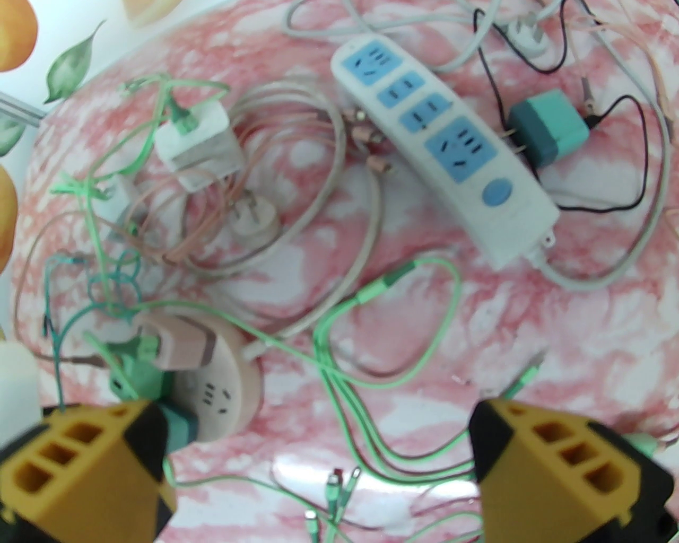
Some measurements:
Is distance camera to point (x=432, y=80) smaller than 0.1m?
No.
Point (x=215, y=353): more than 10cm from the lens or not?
Yes.
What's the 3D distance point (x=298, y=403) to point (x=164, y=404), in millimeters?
~98mm.
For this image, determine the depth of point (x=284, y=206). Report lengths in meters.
~0.258m.
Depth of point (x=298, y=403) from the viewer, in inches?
~9.2in.
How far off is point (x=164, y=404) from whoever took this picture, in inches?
~8.7in.
